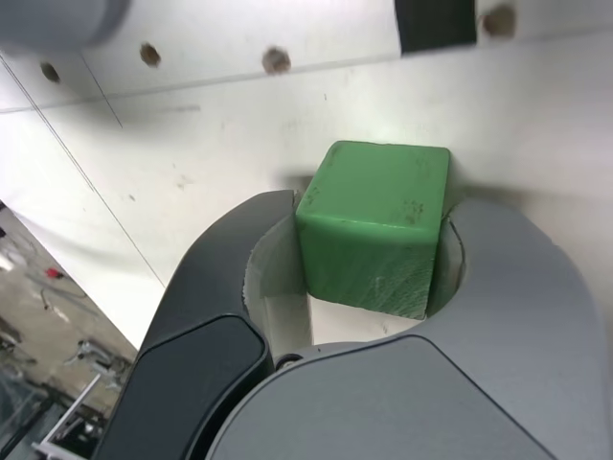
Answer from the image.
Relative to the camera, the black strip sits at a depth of 3.9 inches.
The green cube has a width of 1.5 inches.
